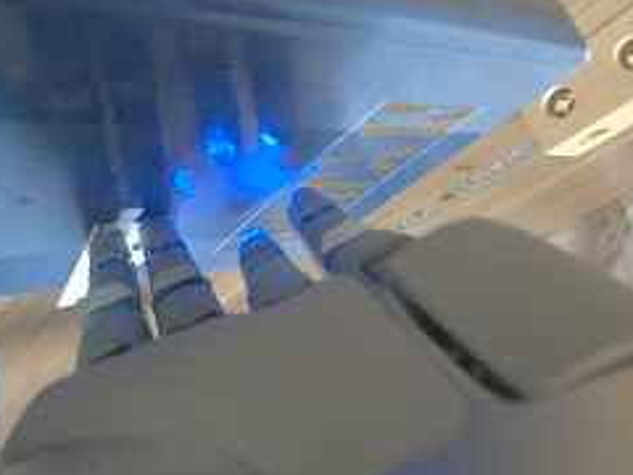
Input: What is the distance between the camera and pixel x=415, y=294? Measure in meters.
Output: Roughly 0.078 m from the viewpoint.
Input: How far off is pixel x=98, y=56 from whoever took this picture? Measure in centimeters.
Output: 9.1 cm from the camera.
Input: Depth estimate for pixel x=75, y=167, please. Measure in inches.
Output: Approximately 4.6 in.
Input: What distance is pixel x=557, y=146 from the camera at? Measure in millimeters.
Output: Estimated at 218 mm.
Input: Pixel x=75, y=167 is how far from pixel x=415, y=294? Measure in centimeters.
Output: Around 7.5 cm, point to point.
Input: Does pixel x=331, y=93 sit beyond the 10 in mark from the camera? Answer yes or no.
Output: No.
